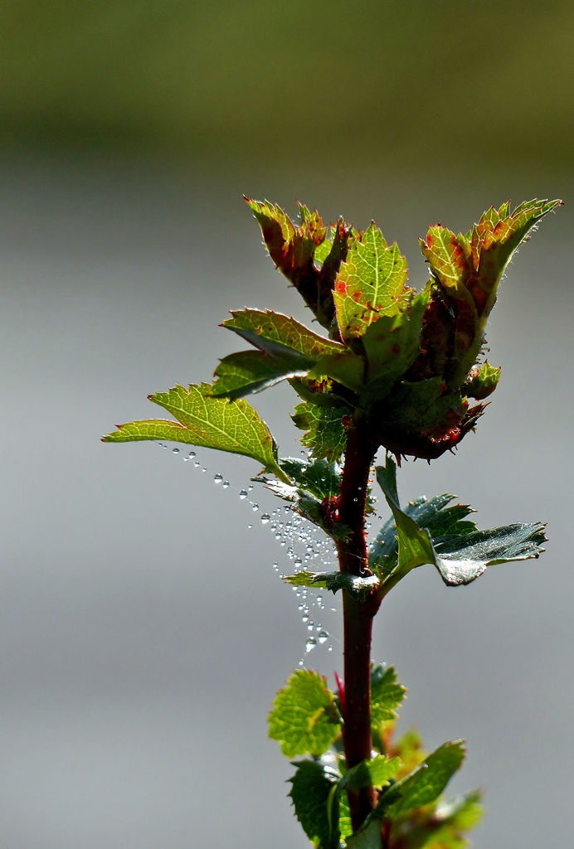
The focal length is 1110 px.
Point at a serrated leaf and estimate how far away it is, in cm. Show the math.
Location: (471, 283)
Edge pixels: (429, 376), (505, 205)
Apparent size = sqrt((505 - 429)**2 + (376 - 205)**2) = 187 px
Physical size ~ 2.0 cm
Depth = focal length * physical size / apparent size = 1110 * 2.0 / 187 = 11.9 cm
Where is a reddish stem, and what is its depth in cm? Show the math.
Location: (357, 613)
Edge pixels: (354, 423), (357, 827)
Apparent size = sqrt((357 - 354)**2 + (827 - 423)**2) = 404 px
Physical size ~ 4.6 cm
Depth = focal length * physical size / apparent size = 1110 * 4.6 / 404 = 12.6 cm
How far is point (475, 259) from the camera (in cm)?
11.9
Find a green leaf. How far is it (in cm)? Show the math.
Location: (207, 425)
Edge pixels: (119, 425), (274, 439)
Apparent size = sqrt((274 - 119)**2 + (439 - 425)**2) = 156 px
Physical size ~ 1.8 cm
Depth = focal length * physical size / apparent size = 1110 * 1.8 / 156 = 12.8 cm
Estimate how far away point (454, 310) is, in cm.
11.8
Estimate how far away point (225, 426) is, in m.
0.132
